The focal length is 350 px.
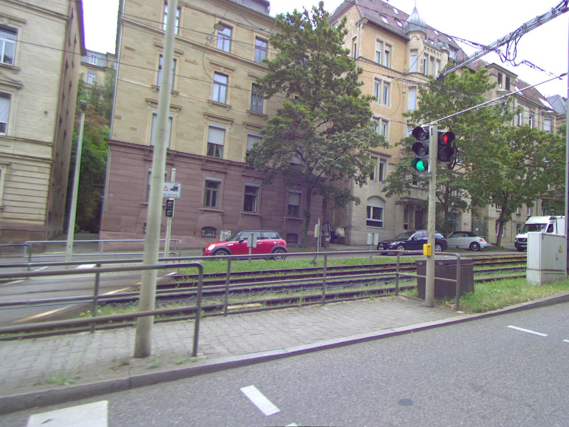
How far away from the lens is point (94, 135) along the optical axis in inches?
1410

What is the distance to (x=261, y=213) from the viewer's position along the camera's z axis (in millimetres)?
24585

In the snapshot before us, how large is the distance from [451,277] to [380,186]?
20804mm

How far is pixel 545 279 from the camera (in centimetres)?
788

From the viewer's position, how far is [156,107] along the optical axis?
3.86 metres

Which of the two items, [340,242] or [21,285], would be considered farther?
[340,242]

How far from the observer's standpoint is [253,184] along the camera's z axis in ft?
80.3

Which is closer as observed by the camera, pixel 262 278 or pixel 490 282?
pixel 490 282

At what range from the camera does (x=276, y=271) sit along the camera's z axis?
11692 millimetres

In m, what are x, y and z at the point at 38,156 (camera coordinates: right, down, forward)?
(-12.66, -2.81, 18.89)

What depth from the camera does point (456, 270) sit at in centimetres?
571

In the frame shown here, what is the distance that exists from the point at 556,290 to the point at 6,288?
11.6 meters

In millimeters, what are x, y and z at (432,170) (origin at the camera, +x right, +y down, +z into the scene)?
(2692, -749, 6193)

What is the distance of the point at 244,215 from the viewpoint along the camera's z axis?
23.8m

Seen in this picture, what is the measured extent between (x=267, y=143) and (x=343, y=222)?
41.2 ft

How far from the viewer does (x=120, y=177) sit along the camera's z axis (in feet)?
68.0

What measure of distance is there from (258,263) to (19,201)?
14.0m

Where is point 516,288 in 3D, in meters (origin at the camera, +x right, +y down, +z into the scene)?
(4.67, 1.44, 6.77)

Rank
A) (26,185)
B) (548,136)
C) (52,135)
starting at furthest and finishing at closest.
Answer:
(548,136) > (52,135) > (26,185)

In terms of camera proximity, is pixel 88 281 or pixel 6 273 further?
pixel 6 273

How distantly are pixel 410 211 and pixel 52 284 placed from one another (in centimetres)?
2829

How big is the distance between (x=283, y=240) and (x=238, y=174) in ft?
32.2

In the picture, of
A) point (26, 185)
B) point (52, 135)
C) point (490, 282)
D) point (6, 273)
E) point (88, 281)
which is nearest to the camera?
point (490, 282)
